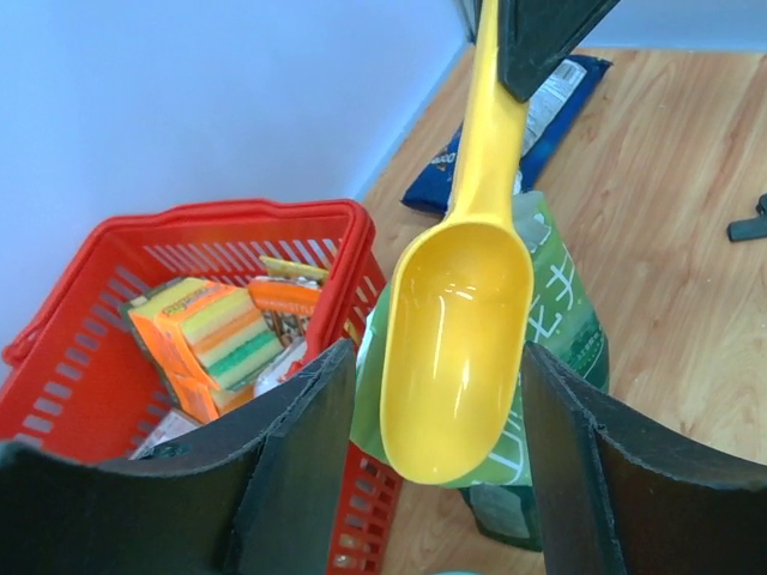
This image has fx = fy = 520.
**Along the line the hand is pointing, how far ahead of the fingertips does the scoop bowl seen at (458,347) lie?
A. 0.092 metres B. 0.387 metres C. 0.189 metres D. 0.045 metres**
D

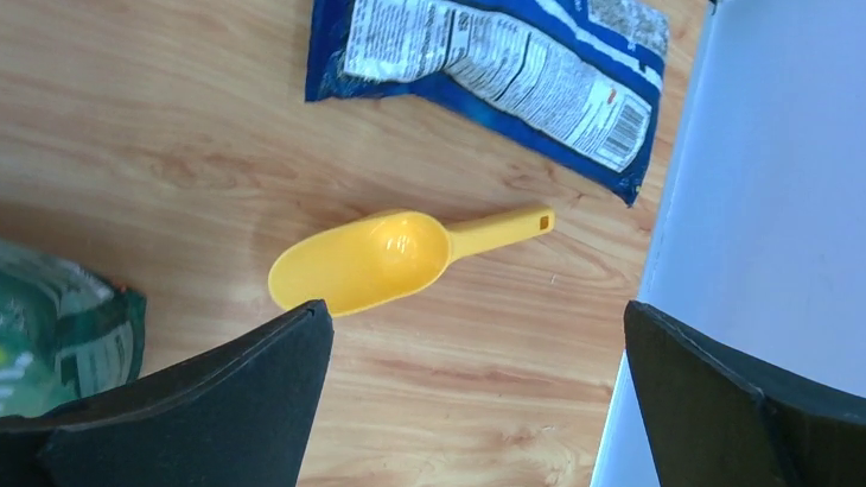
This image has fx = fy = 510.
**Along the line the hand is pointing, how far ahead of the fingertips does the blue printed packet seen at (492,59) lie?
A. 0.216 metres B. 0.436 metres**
A

